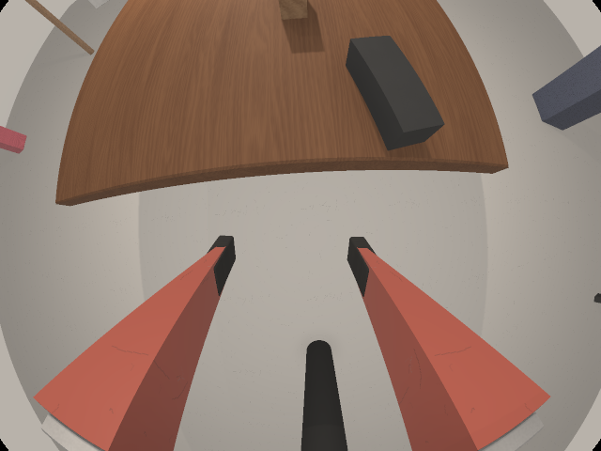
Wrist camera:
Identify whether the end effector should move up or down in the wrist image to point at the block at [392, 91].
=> up
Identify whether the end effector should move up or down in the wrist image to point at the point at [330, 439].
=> down
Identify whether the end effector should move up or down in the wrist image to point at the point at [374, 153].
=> up
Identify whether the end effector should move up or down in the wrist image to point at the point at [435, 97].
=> up
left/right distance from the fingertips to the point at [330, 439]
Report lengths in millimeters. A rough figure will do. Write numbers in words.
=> fifty-nine millimetres right
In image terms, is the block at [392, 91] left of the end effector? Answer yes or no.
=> no
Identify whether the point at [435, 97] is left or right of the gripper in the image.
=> right
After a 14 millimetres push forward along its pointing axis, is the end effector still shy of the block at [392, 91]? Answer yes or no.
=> yes
